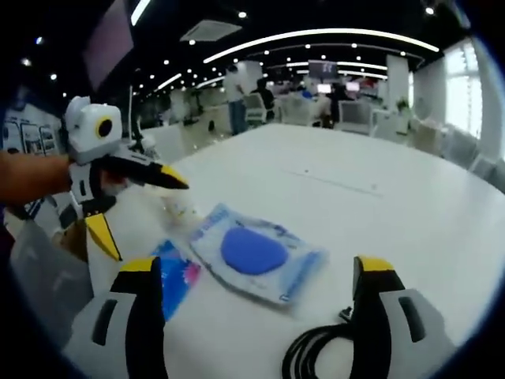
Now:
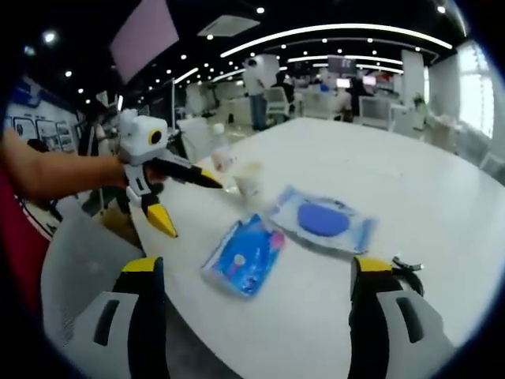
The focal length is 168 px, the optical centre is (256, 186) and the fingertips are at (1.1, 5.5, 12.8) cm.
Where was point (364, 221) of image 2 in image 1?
[308, 255]
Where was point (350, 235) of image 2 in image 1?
[280, 277]
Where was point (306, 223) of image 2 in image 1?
[228, 254]
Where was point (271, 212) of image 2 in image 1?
[194, 236]
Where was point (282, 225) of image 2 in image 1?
[201, 255]
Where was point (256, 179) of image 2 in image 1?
[179, 197]
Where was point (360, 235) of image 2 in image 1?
[295, 278]
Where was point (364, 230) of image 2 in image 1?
[303, 269]
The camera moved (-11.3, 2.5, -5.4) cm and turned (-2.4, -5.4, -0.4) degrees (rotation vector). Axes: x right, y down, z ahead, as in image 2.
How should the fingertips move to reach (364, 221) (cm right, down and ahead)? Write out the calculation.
Same point in image 1: (308, 255)
Lens distortion: too large to triangulate
Estimated depth ≈ 26.9 cm
Right of the camera ≈ 20.9 cm
Down from the camera ≈ 6.7 cm
Offset = (right, down, depth) − fingertips = (20.9, 6.7, 26.9) − (1.1, 5.5, 12.8) = (19.8, 1.2, 14.1) cm
If I closed now, would that point be between the fingertips? no
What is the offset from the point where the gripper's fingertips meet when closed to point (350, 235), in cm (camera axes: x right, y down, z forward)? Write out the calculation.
Same point in image 1: (280, 277)
Lens distortion: too large to triangulate
Estimated depth ≈ 25.3 cm
Right of the camera ≈ 16.7 cm
Down from the camera ≈ 8.6 cm
Offset = (right, down, depth) − fingertips = (16.7, 8.6, 25.3) − (1.1, 5.5, 12.8) = (15.6, 3.1, 12.5) cm
If I closed now, would that point be between the fingertips? no
